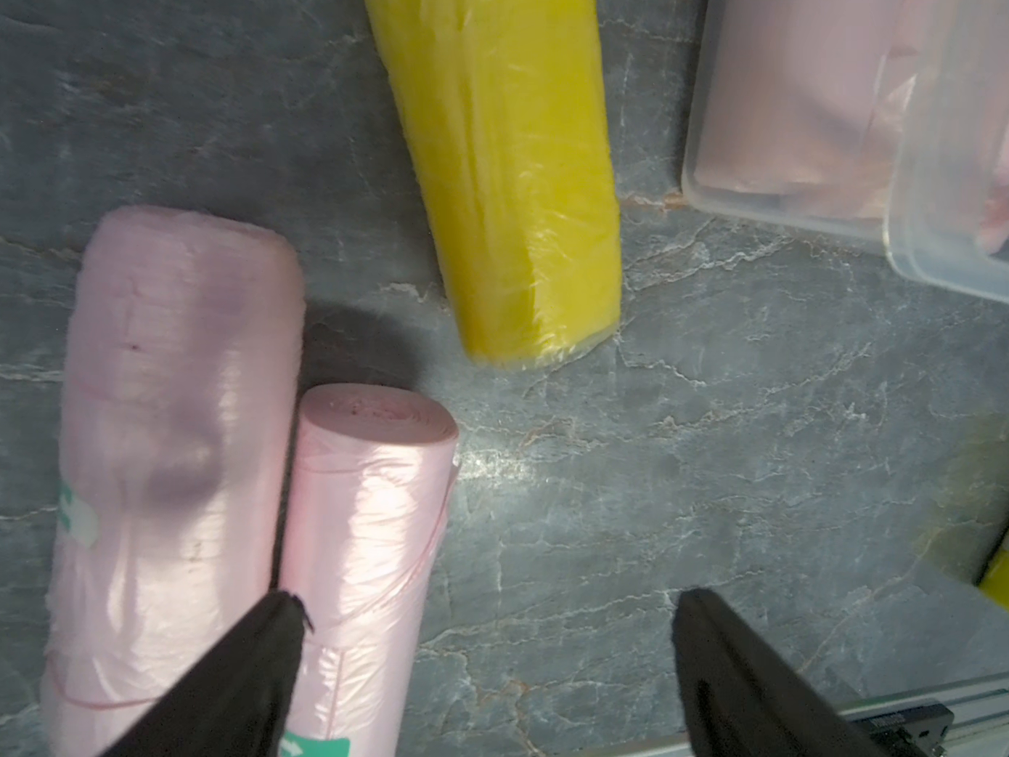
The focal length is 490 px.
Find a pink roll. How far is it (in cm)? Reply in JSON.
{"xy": [374, 438], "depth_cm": 13.1}
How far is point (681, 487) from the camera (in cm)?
23.2
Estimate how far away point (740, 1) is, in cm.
15.6
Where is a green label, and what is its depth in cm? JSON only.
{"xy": [307, 753], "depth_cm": 14.6}
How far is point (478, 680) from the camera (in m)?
0.22
